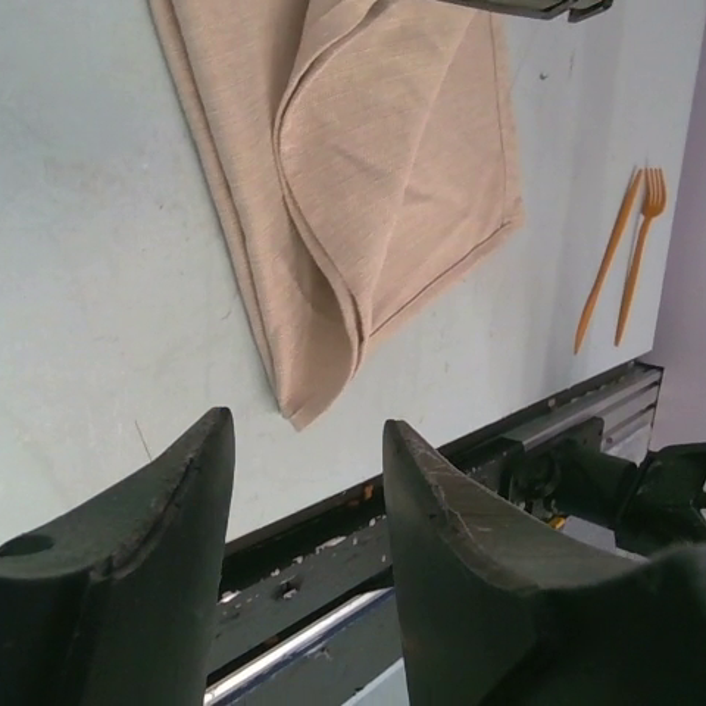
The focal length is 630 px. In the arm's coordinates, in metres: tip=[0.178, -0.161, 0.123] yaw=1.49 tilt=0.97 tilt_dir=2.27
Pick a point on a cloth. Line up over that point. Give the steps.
Cloth: pixel (343, 91)
Going straight down, the gripper lands at: (75, 348)
Error right in the picture ≈ 0.125 m
Error up in the picture ≈ 0.096 m
Picture right, in the arm's axes = (cos(yaw), sin(yaw)) = (cos(1.49), sin(1.49)) = (0.081, 0.997)
Picture up, in the arm's axes = (-sin(yaw), cos(yaw)) = (-0.997, 0.081)
Move = error right × picture right + error up × picture up = 0.125 × (0.081, 0.997) + 0.096 × (-0.997, 0.081) = (-0.086, 0.132) m
Goal = tip + move = (0.178, -0.161) + (-0.086, 0.132) = (0.092, -0.029) m
Distance to move = √((-0.086)² + 0.132²) = 0.158 m
Lined up to begin with (within 0.02 m)? 0.158 ≥ 0.02, so no
